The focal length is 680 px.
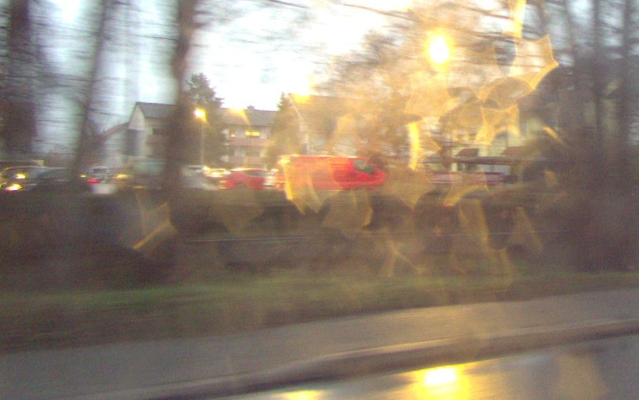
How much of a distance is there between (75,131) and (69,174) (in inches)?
19.5

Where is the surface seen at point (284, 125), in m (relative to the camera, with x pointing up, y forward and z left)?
(6.57, 64.10, 2.99)

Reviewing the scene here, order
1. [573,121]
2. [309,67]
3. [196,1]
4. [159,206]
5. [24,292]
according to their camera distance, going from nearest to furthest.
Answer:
[24,292], [159,206], [196,1], [573,121], [309,67]

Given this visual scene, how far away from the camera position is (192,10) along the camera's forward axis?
9.80 m

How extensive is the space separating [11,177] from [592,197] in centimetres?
1064

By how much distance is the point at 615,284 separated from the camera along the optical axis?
845 cm

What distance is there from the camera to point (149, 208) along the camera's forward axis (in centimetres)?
923

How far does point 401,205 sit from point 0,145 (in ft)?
26.3

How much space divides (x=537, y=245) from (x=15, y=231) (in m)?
10.0

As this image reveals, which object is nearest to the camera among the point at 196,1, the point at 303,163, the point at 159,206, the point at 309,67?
the point at 159,206

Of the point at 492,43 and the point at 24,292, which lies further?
the point at 492,43

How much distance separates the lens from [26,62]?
872cm

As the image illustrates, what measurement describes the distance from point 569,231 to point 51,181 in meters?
9.70

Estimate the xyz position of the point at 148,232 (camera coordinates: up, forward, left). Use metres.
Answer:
(-0.37, 9.16, 2.09)

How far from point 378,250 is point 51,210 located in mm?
6751

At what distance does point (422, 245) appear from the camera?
14.1 meters

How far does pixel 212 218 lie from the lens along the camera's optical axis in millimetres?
13889

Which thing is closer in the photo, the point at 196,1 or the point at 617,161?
the point at 196,1

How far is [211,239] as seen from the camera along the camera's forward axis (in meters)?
13.1

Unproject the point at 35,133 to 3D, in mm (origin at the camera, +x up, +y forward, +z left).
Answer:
(774, 8813, 3271)

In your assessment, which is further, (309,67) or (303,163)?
(303,163)

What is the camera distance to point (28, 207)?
8743 mm

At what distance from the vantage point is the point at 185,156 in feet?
30.6
